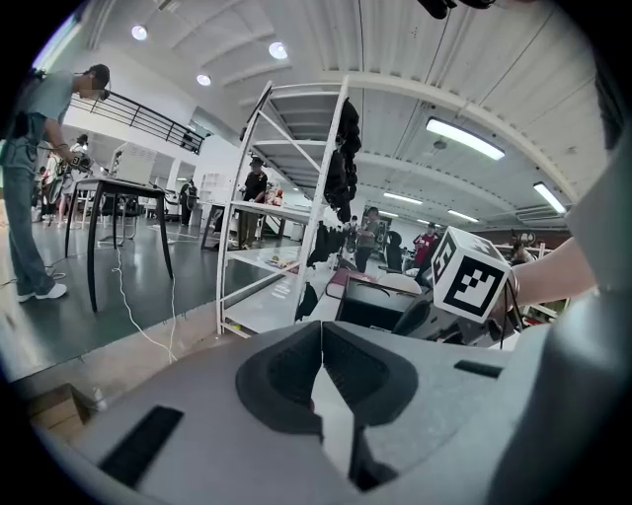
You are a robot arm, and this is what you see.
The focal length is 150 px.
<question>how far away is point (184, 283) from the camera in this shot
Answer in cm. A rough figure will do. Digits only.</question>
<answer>98</answer>
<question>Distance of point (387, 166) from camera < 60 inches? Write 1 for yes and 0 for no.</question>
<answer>0</answer>
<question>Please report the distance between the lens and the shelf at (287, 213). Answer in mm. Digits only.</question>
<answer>795</answer>
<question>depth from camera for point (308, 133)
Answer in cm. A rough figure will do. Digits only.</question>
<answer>121</answer>
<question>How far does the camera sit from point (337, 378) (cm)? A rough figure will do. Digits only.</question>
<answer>8</answer>
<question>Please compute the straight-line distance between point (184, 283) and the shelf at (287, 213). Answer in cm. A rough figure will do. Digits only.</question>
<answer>108</answer>
